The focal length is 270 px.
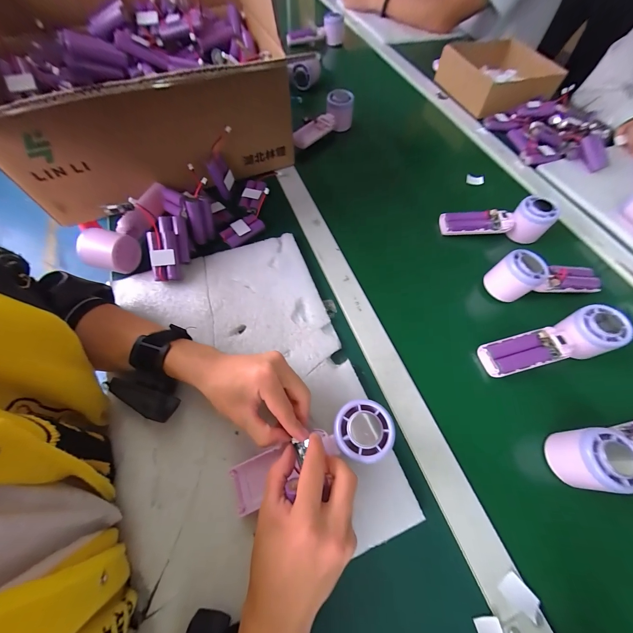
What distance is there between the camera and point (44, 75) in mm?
371

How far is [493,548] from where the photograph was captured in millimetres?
263

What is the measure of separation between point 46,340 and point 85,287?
0.10 metres

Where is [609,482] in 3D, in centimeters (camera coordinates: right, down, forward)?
(27.5, 15.5, 25.5)

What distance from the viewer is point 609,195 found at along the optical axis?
52.0 cm

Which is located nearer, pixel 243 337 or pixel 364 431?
pixel 364 431

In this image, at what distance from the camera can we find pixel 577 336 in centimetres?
33.7

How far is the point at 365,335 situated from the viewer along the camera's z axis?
1.220 feet

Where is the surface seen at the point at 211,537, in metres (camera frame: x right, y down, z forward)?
(-0.099, 0.208, 0.257)

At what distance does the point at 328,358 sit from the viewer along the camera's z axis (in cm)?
34.3

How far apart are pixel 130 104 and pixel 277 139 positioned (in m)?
0.24

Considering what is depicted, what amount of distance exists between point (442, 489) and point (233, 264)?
1.262ft

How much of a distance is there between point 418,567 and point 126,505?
0.944 ft

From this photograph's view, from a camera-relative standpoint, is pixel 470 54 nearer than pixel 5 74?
No

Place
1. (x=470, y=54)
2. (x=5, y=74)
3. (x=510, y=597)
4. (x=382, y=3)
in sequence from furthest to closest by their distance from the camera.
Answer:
(x=382, y=3) > (x=470, y=54) > (x=5, y=74) > (x=510, y=597)

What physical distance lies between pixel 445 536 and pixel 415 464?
2.55 inches

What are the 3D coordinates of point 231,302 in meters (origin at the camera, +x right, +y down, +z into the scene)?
(-0.118, -0.019, 0.378)

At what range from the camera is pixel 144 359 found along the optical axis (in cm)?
28.6

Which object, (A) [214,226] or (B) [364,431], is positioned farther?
(A) [214,226]

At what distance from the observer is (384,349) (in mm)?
361

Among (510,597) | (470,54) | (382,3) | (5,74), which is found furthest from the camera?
(382,3)

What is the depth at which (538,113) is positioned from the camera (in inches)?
22.84

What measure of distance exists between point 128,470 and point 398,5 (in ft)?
4.26
